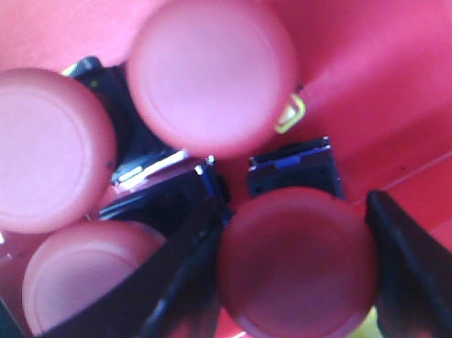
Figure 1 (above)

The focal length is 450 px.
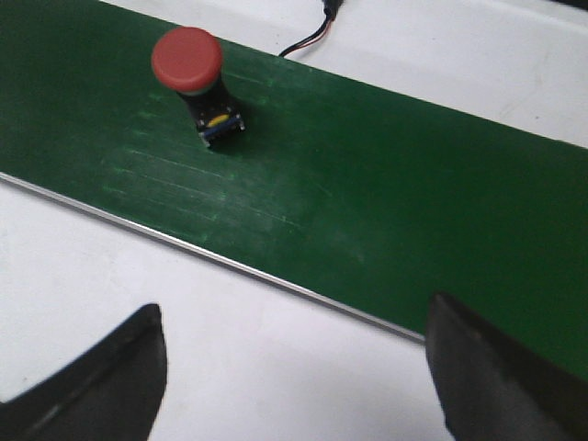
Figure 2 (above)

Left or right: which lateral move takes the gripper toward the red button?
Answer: Left.
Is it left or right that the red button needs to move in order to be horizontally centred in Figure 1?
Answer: Left.
